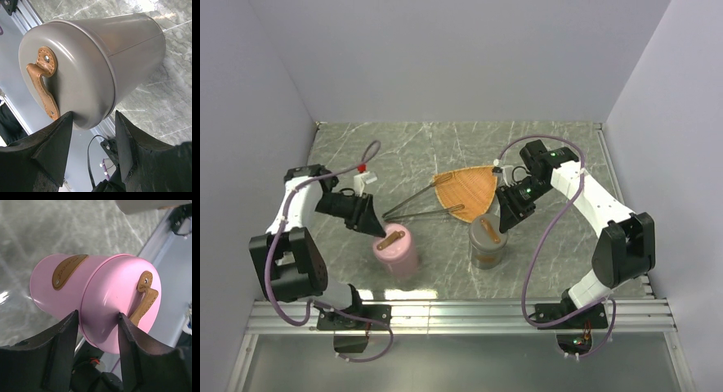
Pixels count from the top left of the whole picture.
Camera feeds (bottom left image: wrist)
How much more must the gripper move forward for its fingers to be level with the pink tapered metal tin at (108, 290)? Measured along the approach axis, the fingertips are short of the pink tapered metal tin at (108, 290) by 0.6 centimetres.
